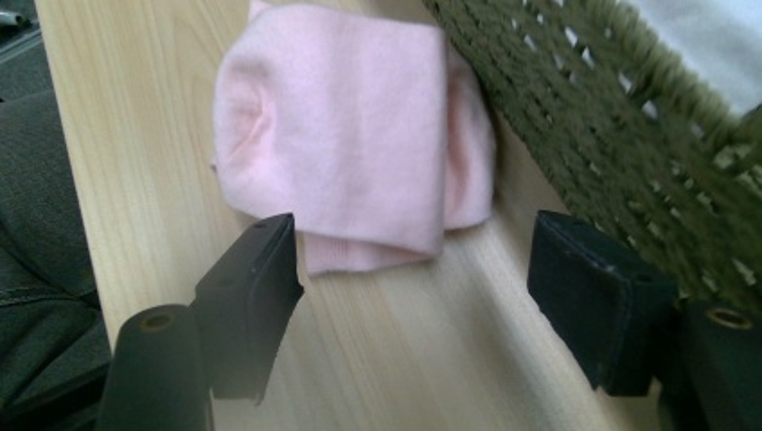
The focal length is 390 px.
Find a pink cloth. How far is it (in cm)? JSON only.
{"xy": [356, 140], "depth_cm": 14.0}
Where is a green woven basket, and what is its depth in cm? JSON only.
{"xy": [646, 155], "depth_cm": 9.8}
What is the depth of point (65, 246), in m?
0.283
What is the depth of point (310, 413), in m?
0.140
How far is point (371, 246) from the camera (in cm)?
15.2
